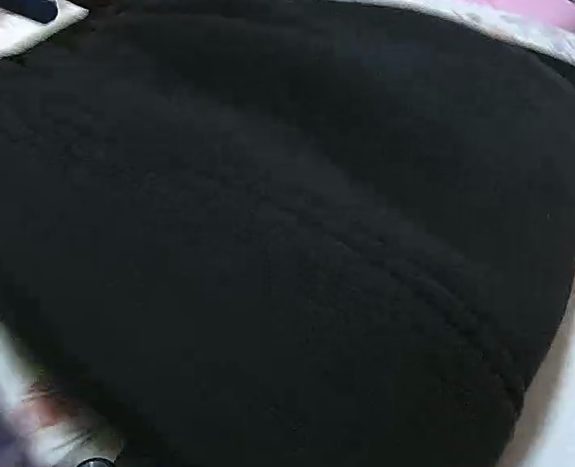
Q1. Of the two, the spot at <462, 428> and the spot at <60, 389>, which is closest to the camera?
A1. the spot at <462, 428>

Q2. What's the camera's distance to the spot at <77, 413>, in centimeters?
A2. 15.2 cm

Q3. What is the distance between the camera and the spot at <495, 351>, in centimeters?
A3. 11.2 cm

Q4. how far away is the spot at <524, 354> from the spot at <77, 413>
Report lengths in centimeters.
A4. 14.4 cm

